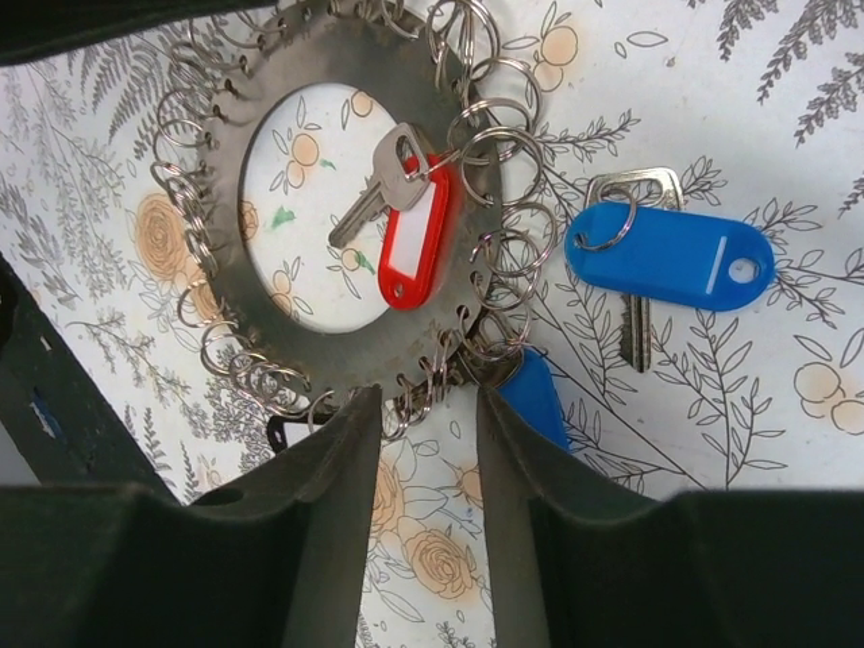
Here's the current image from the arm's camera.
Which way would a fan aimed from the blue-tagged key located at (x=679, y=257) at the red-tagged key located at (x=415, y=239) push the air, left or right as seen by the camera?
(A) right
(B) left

(B)

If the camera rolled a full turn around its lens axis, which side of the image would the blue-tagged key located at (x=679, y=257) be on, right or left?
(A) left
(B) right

(B)

